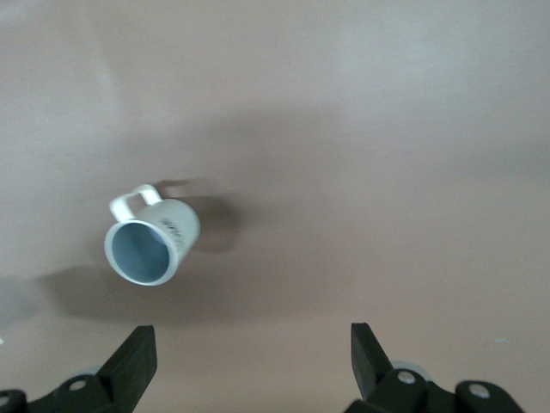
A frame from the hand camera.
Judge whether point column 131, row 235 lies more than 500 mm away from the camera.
Nope.
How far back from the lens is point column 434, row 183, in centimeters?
Around 41.4 cm.
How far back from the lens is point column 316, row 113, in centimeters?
It's roughly 40.2 cm from the lens.
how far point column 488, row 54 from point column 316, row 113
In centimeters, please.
The distance is about 19.6 cm.
